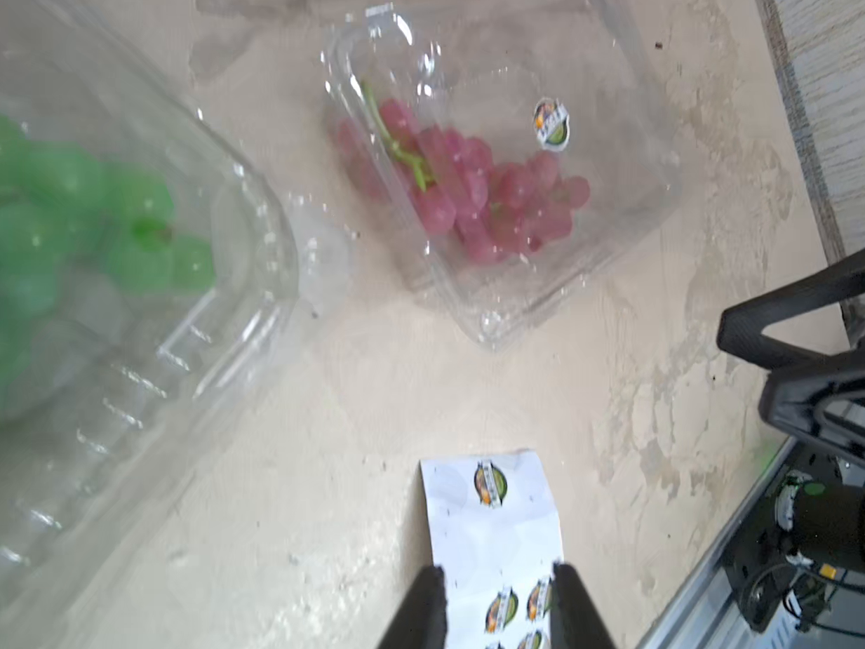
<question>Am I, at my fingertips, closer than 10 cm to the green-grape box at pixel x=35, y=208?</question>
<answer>nope</answer>
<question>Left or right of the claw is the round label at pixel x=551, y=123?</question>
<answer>right</answer>
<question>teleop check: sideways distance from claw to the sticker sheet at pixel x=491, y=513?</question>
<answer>left by 0.6 cm</answer>
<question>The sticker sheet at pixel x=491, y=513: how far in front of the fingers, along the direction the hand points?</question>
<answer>approx. 11.4 cm</answer>
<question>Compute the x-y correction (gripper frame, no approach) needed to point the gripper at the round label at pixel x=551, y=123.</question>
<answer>right by 2.2 cm and up by 6.7 cm</answer>
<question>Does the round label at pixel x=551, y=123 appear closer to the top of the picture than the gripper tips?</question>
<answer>yep</answer>
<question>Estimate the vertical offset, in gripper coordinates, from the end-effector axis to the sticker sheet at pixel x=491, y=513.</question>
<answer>down by 10.4 cm</answer>
